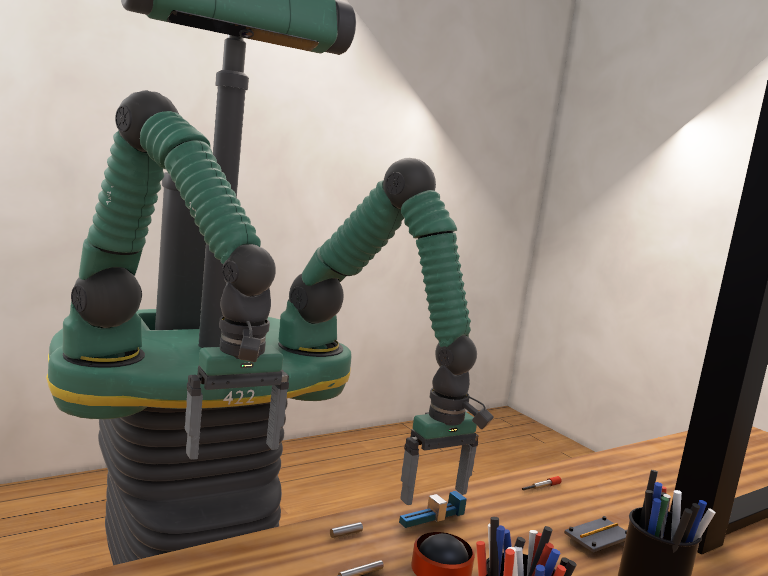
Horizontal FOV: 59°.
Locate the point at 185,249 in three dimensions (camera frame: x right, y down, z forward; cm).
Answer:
(-40.2, -7.8, 137.5)

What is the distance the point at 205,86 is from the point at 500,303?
209.4cm

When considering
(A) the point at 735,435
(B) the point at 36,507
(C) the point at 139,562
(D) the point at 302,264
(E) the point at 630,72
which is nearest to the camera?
(C) the point at 139,562

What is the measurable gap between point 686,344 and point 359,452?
65.56 inches

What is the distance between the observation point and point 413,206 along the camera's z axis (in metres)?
1.167

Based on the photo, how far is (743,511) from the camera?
57.09 inches

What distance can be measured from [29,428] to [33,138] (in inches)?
44.16

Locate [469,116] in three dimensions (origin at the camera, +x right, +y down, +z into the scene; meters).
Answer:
(0.447, -0.896, 3.546)

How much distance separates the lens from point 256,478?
133.9 cm

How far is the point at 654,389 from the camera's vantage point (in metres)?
3.407

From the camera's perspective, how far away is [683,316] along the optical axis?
3.275 m

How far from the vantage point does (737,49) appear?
10.001 ft

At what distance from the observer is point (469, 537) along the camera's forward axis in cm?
126.2

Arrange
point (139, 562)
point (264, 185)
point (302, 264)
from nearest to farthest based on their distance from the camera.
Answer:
point (139, 562)
point (264, 185)
point (302, 264)

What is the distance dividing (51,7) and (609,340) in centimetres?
295.9

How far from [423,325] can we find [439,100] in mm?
1185

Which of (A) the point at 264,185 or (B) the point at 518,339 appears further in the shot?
(B) the point at 518,339

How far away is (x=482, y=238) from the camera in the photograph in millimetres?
3800

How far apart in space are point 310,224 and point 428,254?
2.062 m

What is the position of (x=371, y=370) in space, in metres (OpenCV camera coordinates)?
(-0.066, 0.434, 3.572)

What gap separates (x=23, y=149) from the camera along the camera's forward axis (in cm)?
243.6

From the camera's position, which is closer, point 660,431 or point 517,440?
point 660,431

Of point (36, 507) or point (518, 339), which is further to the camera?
point (518, 339)
